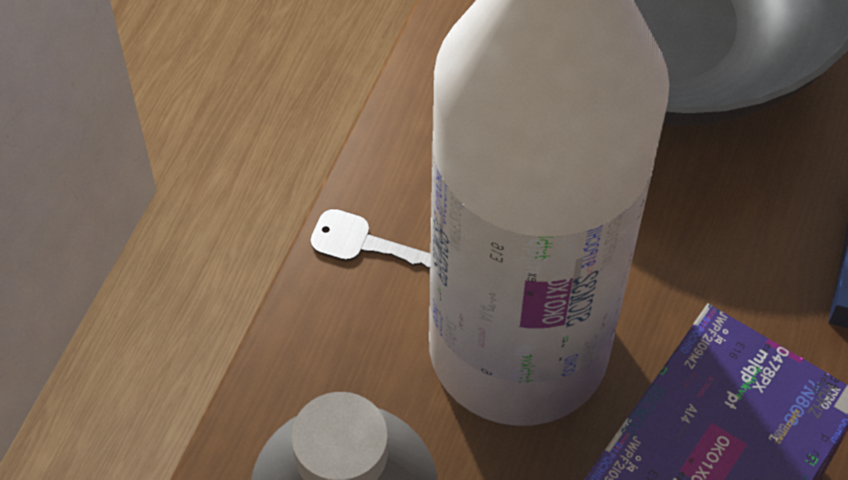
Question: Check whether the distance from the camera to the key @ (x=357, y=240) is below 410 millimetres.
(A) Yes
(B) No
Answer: (B) No

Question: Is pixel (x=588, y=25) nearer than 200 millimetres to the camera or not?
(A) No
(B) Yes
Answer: (A) No

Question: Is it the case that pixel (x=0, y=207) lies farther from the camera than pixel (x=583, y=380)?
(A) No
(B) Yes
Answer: (B) Yes

